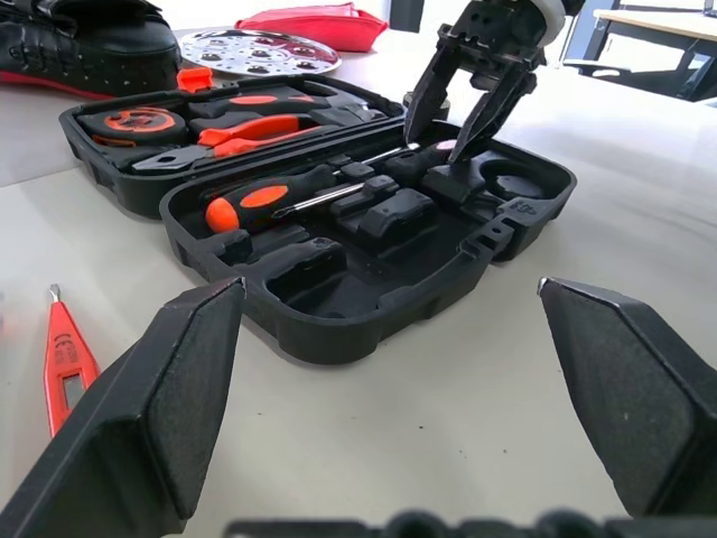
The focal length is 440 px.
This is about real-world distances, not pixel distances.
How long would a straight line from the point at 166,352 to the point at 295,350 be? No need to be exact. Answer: 120 mm
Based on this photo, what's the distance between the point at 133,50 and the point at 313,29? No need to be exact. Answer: 313 mm
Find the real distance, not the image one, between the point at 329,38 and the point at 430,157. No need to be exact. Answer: 422 mm
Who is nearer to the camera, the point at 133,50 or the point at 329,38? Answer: the point at 133,50
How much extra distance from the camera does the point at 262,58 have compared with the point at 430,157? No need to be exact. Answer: 235 mm
